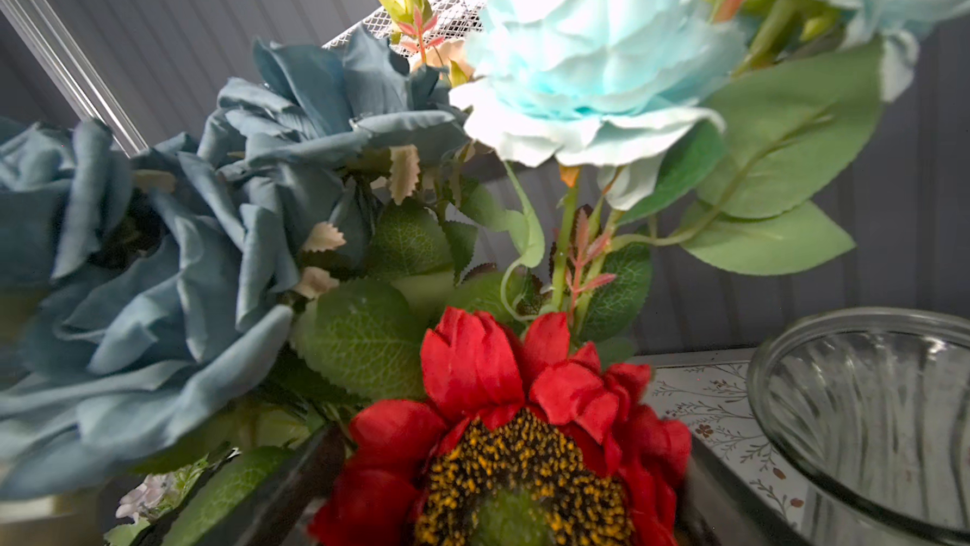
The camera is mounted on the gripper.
How far is the red flower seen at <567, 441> from where the fingertips are, in centimetres? No need to be exact. Number only.

2

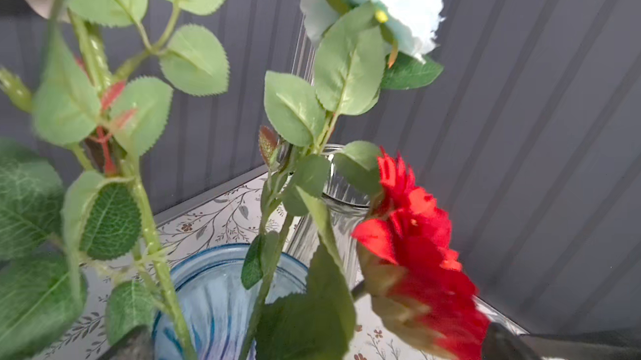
How far is the fuzzy pale-green flower stem seen at <133, 172> from where the fingertips are, in centimetres? No need to be exact. Number only.

9

